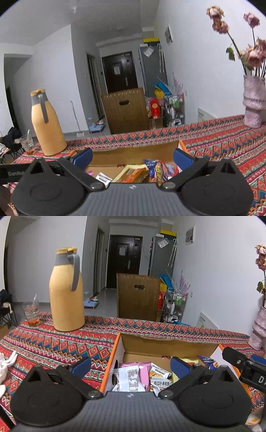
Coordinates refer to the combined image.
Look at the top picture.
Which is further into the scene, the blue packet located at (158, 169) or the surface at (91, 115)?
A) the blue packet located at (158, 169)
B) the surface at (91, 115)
B
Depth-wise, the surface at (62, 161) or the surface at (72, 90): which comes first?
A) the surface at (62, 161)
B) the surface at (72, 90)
A
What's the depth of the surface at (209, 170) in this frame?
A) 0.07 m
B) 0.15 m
A
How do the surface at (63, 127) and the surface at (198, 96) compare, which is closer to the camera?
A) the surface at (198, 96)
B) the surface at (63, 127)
A
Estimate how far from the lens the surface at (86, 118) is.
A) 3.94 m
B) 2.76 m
B
